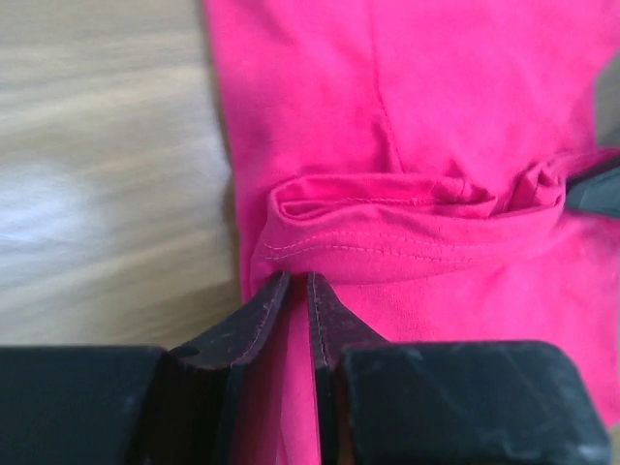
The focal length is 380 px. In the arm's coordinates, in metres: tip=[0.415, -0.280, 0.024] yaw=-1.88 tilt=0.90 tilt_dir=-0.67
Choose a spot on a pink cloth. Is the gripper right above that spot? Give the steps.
Pink cloth: pixel (410, 136)
Where the gripper would land: (297, 279)
Offset right in the picture ~ 0.053 m
Offset up in the picture ~ 0.059 m
Picture right, in the arm's axes = (cos(yaw), sin(yaw)) = (cos(-1.88), sin(-1.88)) = (-0.304, -0.953)
Picture up, in the arm's axes = (-sin(yaw), cos(yaw)) = (0.953, -0.304)
Move = offset right * picture right + offset up * picture up = 0.053 * (-0.304, -0.953) + 0.059 * (0.953, -0.304) = (0.040, -0.068) m
New position = tip + move = (0.415, -0.280) + (0.040, -0.068) = (0.455, -0.348) m
Length of the move = sqrt(0.040**2 + (-0.068)**2) = 0.079 m
Lined up (within 0.02 m)? 0.079 >= 0.02, so no
